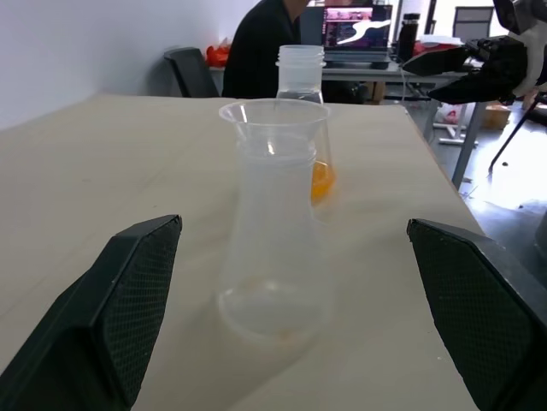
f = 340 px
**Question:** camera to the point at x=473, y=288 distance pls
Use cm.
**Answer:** 7.0

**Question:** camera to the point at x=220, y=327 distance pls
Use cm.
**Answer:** 22.1

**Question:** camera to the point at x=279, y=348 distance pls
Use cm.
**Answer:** 21.0

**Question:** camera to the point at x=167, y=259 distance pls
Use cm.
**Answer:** 8.9

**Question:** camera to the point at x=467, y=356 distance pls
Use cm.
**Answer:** 7.2

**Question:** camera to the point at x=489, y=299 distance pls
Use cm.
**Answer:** 6.6

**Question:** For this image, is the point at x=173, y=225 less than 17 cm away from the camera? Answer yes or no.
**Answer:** yes

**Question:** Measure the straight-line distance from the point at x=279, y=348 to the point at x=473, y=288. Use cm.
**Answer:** 16.2

